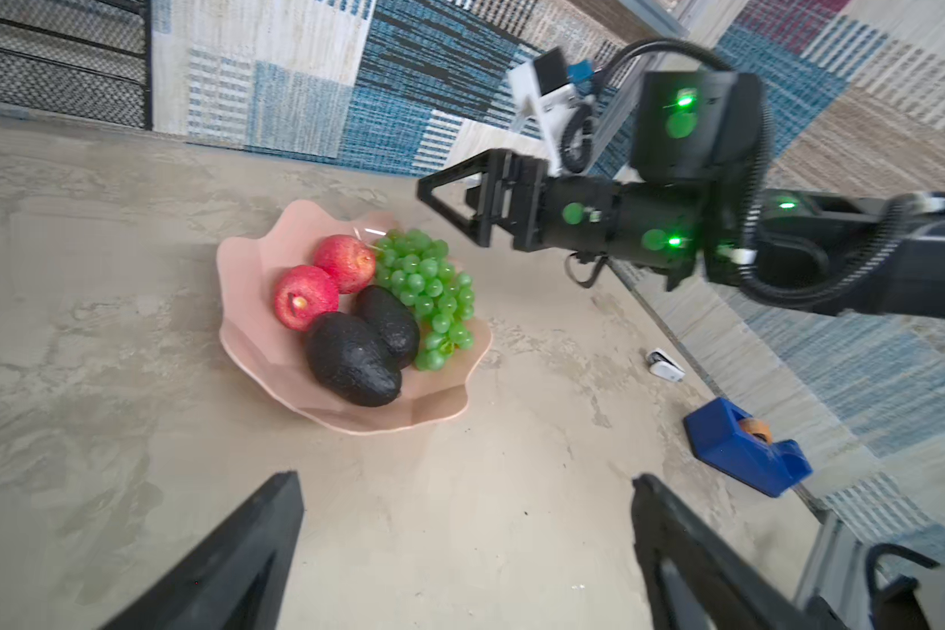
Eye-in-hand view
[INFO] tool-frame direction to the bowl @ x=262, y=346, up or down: down
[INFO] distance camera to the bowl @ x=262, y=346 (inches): 12.4
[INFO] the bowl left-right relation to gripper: left
